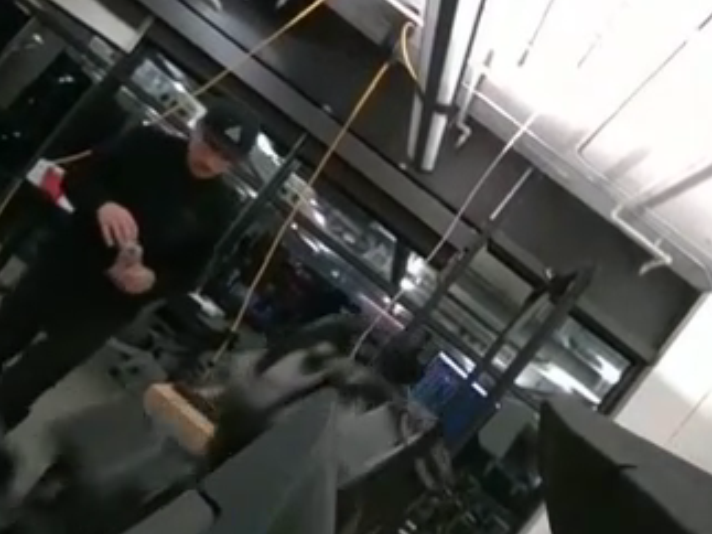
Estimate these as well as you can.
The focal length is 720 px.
(1) Figure out the depth difference between the spot at pixel <389, 186> and the closer spot at pixel <618, 177>
(a) 1.02 metres
(b) 0.51 metres
Solution: (b)
(2) Figure out the depth difference between the spot at pixel <298, 261> and the closer spot at pixel <691, 16>
(a) 1.55 metres
(b) 2.33 metres
Solution: (a)
(3) Where along the depth axis is the spot at pixel <446, 197>, counting from the camera?
(a) 3.40 metres
(b) 2.07 metres
Solution: (a)
(4) depth of the spot at pixel <552, 188>
(a) 6.89 metres
(b) 3.33 metres
Solution: (b)
(5) So how far away from us is the spot at pixel <124, 49> in this picture?
(a) 3.62 metres
(b) 1.66 metres
Solution: (a)
(6) Find the real distance, not the image one, between the spot at pixel <552, 188> and the spot at pixel <618, 177>.
(a) 0.11 metres
(b) 0.46 metres
(c) 0.18 metres
(d) 0.29 metres
Solution: (b)
(7) Find the distance between the spot at pixel <389, 186> and the spot at pixel <124, 49>.
(a) 5.51 metres
(b) 2.86 metres
(c) 1.49 metres
(d) 10.62 metres
Solution: (c)
